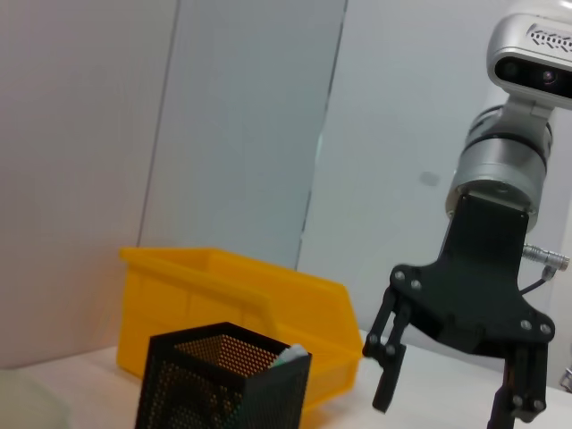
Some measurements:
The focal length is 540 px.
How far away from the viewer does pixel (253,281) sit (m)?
Looks like 0.605 m.
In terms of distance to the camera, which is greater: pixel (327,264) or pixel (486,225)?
Pixel (327,264) is more distant.
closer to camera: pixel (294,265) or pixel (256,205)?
Pretty sure it's pixel (256,205).
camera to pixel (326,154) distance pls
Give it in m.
Maybe 0.956 m.
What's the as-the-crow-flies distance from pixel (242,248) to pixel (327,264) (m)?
That's roughly 0.202 m.
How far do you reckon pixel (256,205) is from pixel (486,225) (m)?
About 0.508 m.
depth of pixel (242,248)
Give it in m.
Somewhere near 0.807 m.
